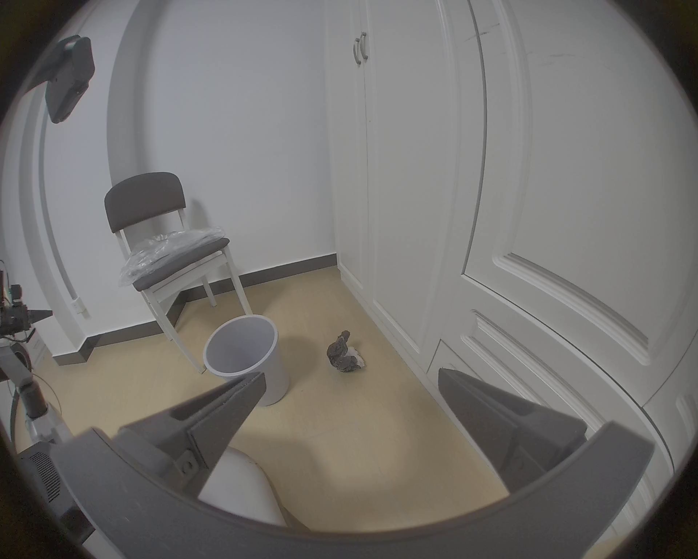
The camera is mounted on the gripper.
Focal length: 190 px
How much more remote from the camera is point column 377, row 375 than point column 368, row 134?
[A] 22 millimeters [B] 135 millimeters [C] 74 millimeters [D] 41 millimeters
[B]
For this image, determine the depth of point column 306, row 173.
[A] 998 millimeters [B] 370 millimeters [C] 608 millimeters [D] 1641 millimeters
[A]
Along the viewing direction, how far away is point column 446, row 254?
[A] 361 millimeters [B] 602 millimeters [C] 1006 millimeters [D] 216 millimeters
[A]
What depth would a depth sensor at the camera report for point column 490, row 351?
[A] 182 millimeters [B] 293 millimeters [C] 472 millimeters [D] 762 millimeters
[B]
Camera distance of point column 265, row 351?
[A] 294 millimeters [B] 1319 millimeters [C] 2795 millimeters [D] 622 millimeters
[D]
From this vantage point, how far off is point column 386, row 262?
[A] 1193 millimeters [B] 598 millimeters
[B]
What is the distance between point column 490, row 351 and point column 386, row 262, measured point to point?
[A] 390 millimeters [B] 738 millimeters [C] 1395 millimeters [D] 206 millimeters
[A]
